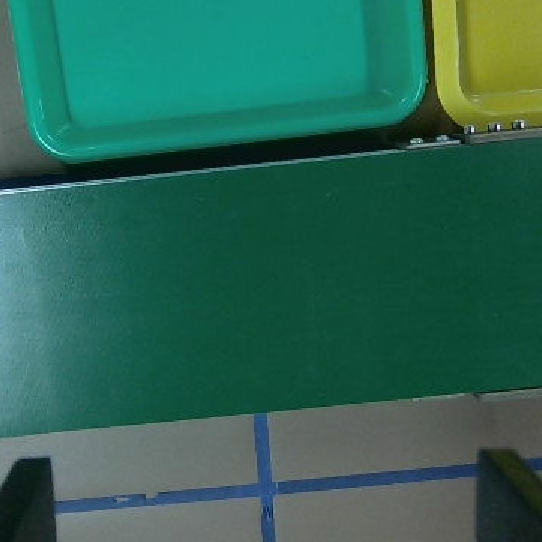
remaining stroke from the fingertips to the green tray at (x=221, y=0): 0.311 m.
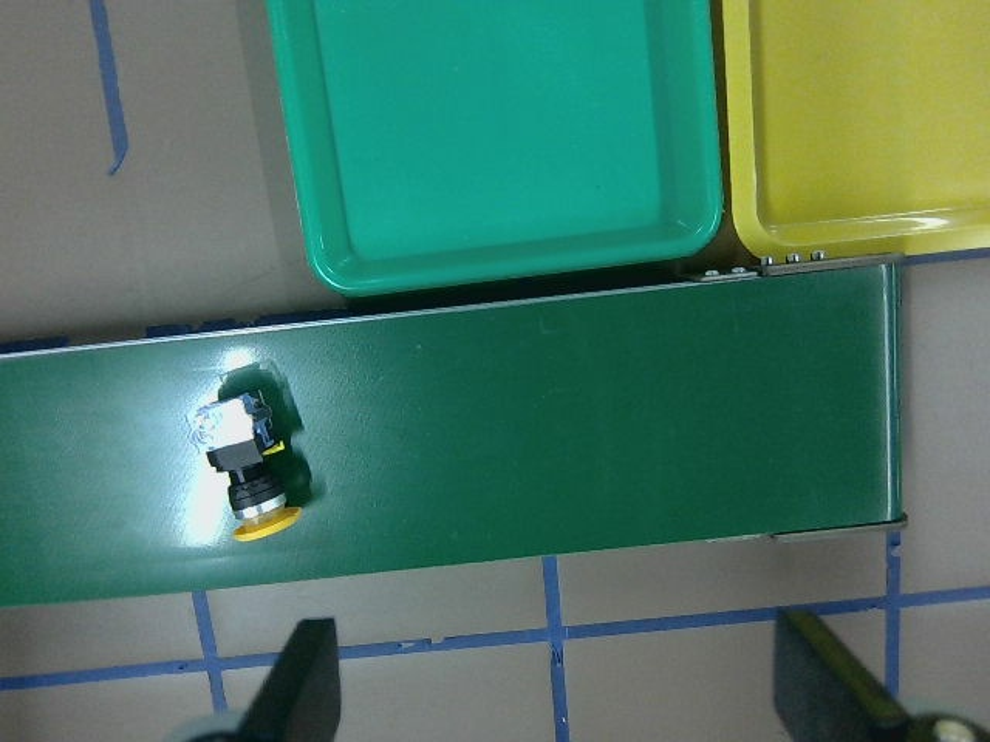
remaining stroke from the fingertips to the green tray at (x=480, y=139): 0.307 m.
